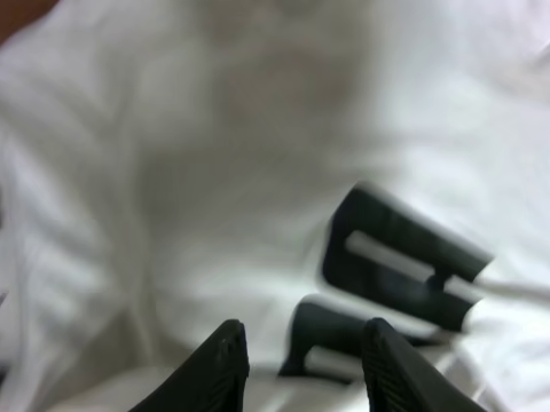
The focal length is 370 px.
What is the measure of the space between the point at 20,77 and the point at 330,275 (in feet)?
0.417

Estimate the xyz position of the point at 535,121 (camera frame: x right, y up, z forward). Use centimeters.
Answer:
(13.8, 4.5, 18.5)

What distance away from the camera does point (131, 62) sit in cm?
13.6

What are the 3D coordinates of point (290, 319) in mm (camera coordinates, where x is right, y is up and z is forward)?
(7, -46, 151)

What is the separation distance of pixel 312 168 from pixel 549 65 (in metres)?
0.147

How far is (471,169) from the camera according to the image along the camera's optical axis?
17.6 cm

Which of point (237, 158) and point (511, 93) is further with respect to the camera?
point (511, 93)

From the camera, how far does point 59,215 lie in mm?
126

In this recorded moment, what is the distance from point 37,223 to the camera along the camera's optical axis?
0.125 meters

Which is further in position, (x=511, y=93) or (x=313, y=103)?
(x=511, y=93)

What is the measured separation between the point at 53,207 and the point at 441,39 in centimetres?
17.3

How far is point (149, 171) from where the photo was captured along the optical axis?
0.139 meters

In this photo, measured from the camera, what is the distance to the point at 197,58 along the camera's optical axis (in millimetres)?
143

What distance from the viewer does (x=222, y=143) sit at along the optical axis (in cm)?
14.4

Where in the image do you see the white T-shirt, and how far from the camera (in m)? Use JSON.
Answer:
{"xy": [165, 172], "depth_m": 0.140}

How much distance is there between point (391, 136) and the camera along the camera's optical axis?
161mm

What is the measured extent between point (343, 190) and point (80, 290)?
0.343 feet

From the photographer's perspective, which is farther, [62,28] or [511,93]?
[511,93]
